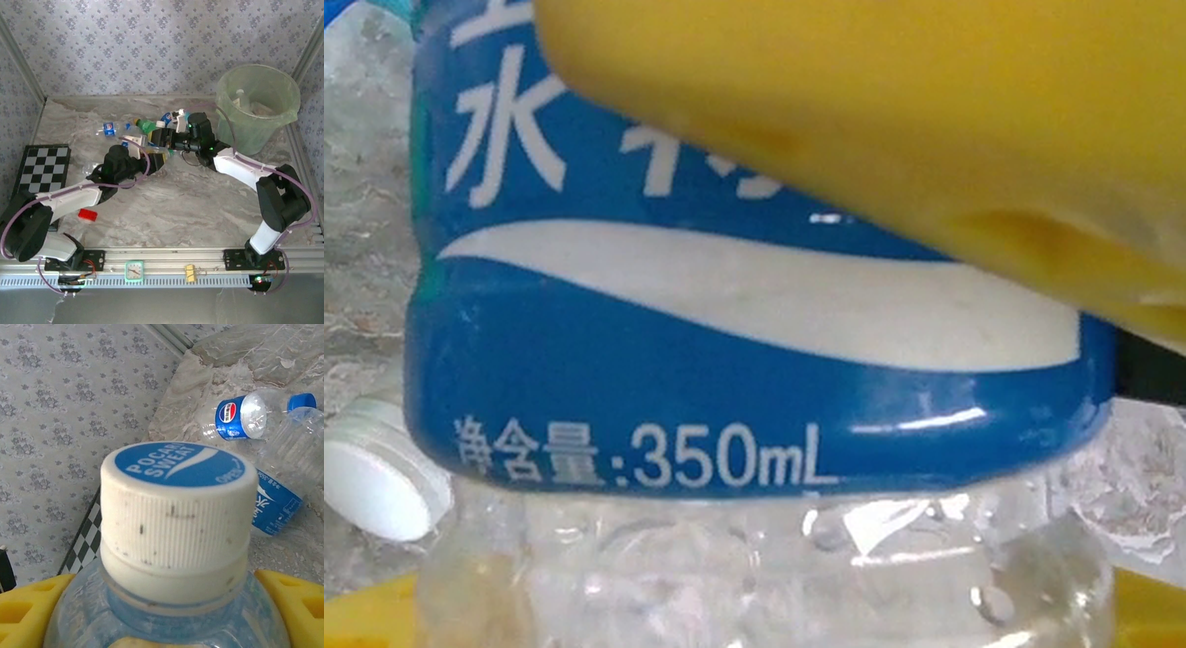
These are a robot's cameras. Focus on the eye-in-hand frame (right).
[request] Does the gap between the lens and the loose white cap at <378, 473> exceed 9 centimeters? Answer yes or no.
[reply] Yes.
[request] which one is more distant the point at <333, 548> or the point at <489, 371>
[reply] The point at <333, 548>.
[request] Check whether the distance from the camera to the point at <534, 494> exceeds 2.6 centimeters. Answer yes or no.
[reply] Yes.
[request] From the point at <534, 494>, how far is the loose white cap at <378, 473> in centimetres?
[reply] 16.5 centimeters.
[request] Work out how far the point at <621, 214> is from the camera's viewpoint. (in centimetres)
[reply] 5.2 centimeters.
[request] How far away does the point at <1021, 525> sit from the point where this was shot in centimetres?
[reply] 6.1 centimeters.
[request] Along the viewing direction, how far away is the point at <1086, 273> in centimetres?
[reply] 4.4 centimeters.
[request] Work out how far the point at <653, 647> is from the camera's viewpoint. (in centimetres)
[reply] 5.4 centimeters.
